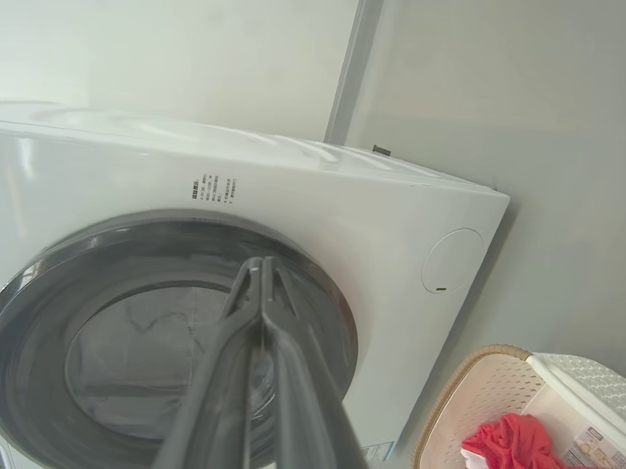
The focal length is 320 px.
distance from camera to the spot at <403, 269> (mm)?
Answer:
503 mm
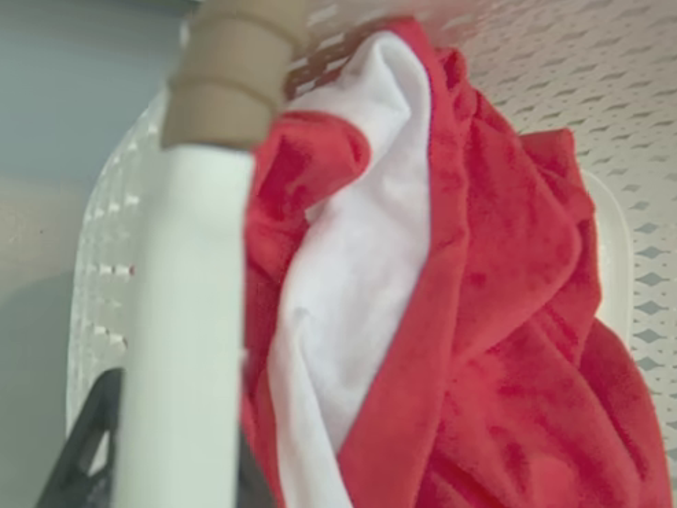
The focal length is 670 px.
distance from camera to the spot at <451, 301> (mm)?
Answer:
157 mm
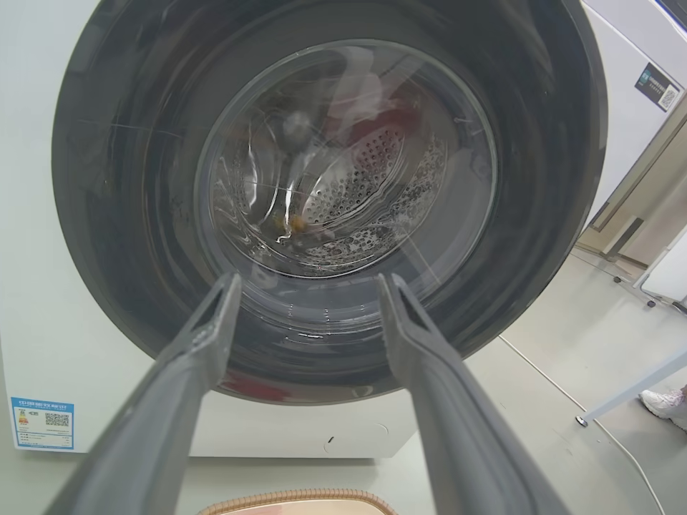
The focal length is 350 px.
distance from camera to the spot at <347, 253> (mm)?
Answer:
428 mm
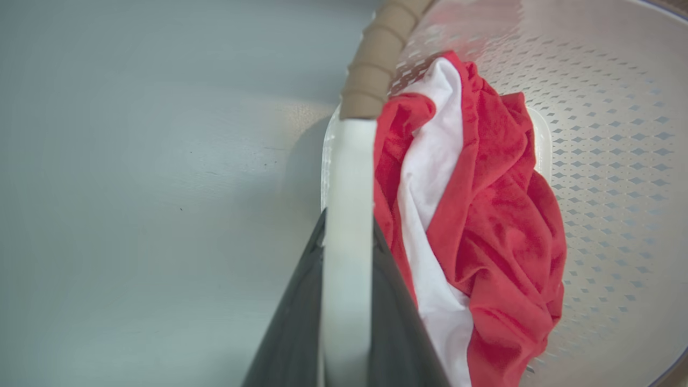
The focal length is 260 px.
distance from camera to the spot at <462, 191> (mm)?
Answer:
137 mm
